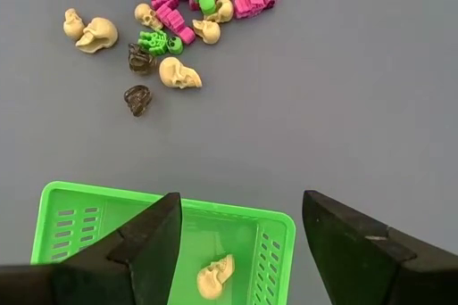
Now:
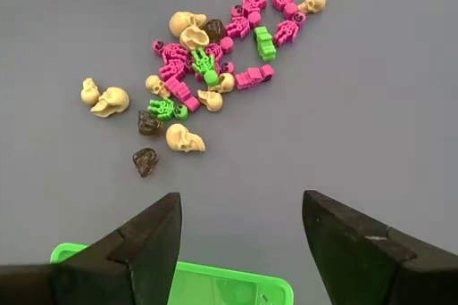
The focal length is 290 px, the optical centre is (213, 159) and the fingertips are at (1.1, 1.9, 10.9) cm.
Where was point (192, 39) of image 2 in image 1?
out of view
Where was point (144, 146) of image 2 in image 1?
[135, 83]
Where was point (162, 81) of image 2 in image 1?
[153, 10]
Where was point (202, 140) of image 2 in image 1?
[198, 75]
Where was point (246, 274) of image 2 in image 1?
[247, 209]
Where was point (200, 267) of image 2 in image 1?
[199, 202]
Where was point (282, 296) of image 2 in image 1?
[283, 231]
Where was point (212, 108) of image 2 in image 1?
[208, 40]
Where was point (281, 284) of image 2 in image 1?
[283, 218]
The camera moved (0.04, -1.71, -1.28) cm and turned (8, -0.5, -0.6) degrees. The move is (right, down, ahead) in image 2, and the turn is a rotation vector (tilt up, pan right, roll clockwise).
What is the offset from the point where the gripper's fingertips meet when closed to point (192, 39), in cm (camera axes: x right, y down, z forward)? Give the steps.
Same point in image 1: out of view, so can't triangulate
Depth ≈ 25.0 cm
Right of the camera = (x − centre x) × depth / focal length = (192 − 213) × 25.0 / 290 = -1.8 cm
Down from the camera = (y − centre y) × depth / focal length = (39 − 159) × 25.0 / 290 = -10.3 cm
Offset = (right, down, depth) − fingertips = (-1.8, -10.3, 25.0) − (1.1, 1.9, 10.9) = (-2.9, -12.2, 14.1) cm
Between the fingers? no
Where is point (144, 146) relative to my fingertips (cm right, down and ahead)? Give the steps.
Same point in image 1: (135, 83)
Lens distortion: small
Corrected for the turn = (135, 83) rotated by (-8, 0.5, 0.6) degrees = (140, 124)
Disparity in y = 124 − 146 = -22 px
Pixels from centre = 124 − 159 = -35 px
Depth = (focal length × move down − pixels from centre × move ahead) / disparity = (290 × (-1.71) − (-35) × (-1.28)) / (-22) = (-495.9 − 44.8) / (-22) = -540.7 / (-22) = 24.6 cm
Right of the camera = (x − centre x) × depth / focal length = (144 − 213) × 24.6 / 290 = -5.9 cm
Down from the camera = (y − centre y) × depth / focal length = (146 − 159) × 24.6 / 290 = -1.1 cm
Offset = (right, down, depth) − fingertips = (-5.9, -1.1, 24.6) − (1.1, 1.9, 10.9) = (-7.0, -3.0, 13.7) cm
Between the fingers? no
